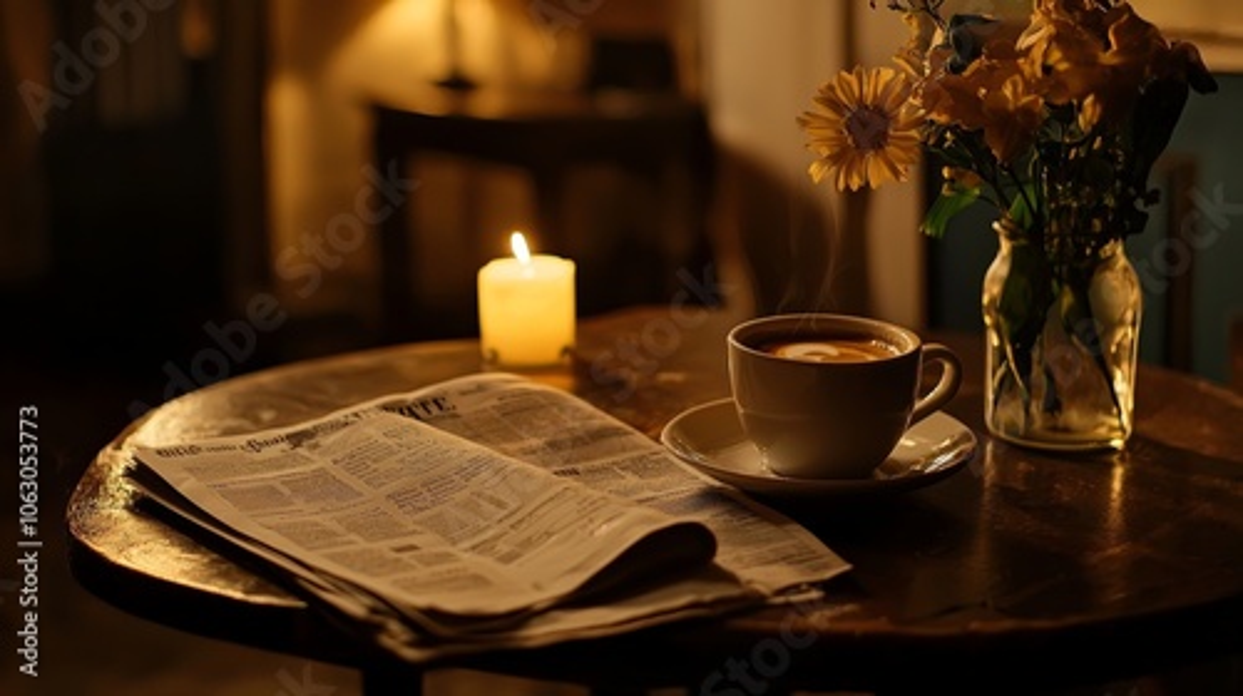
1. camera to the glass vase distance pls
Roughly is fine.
Depth: 1.4 m.
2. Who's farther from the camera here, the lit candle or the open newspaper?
Probably the lit candle.
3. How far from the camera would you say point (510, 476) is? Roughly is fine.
1.4 m or so.
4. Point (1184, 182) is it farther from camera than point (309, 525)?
Yes.
